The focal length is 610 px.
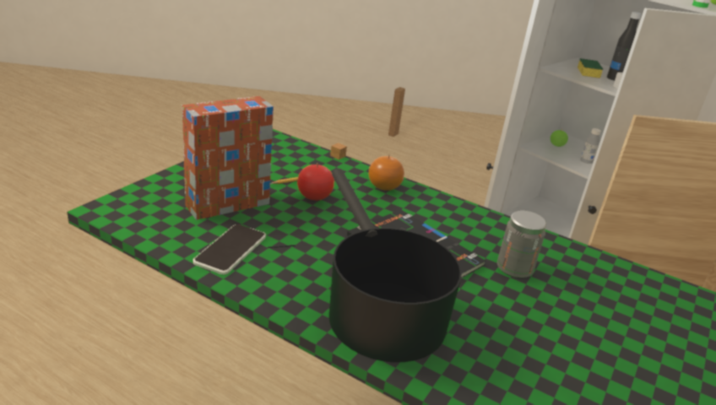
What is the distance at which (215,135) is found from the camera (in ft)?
3.729

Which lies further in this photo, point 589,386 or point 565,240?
point 565,240

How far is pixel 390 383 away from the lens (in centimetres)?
88.7

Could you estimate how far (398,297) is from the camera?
1.053 meters

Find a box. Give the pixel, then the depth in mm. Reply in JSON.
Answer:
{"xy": [227, 155], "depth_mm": 1172}

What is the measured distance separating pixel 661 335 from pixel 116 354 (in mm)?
1690

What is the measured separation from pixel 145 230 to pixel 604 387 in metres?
0.833

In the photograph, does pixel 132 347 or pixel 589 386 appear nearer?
pixel 589 386

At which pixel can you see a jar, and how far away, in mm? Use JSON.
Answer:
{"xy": [522, 244], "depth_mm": 1107}

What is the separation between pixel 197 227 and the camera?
1.180 meters

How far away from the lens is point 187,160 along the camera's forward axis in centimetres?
117.1

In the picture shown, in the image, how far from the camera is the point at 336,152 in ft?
4.929

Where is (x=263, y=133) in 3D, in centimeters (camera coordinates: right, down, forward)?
(-18.3, -13.4, 119.4)

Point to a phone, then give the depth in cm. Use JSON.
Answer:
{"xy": [230, 249], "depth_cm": 111.5}

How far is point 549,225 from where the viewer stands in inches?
97.56

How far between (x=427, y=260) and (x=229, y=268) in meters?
0.343

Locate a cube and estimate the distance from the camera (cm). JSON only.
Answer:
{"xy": [339, 151], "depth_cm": 149.6}

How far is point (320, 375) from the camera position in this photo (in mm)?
2071

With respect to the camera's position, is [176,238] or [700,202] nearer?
[176,238]

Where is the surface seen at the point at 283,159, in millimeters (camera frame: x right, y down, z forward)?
(-179, -102, 1471)

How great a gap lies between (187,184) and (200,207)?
0.053 meters
